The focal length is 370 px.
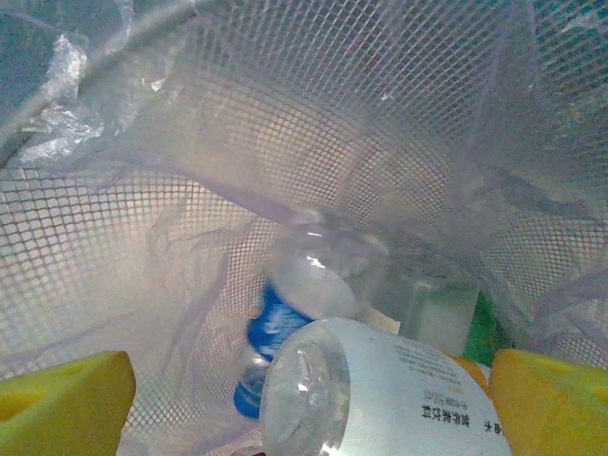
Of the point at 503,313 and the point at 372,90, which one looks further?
the point at 503,313

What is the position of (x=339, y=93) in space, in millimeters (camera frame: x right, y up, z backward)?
(14, 55, -149)

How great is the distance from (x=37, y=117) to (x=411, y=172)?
15.9 cm

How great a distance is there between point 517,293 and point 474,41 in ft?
0.523

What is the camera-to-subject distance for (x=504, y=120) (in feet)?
0.480

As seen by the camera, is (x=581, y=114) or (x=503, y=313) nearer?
(x=581, y=114)

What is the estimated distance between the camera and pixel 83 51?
0.325ft

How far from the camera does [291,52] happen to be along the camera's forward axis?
0.423 feet

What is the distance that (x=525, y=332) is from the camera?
230mm

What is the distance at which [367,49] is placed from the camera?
0.431 feet

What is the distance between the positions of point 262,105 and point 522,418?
0.127m

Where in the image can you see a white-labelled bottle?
[399, 389]

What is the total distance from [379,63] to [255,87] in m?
0.047

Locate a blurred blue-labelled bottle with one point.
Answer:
(285, 313)

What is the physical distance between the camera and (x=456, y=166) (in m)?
0.179

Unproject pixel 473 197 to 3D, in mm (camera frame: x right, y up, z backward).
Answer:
(87, 18, -192)

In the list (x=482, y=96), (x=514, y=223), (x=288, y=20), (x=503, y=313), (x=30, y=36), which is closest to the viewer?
(x=30, y=36)

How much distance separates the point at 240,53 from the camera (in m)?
0.124

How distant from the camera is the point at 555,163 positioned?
0.500 feet
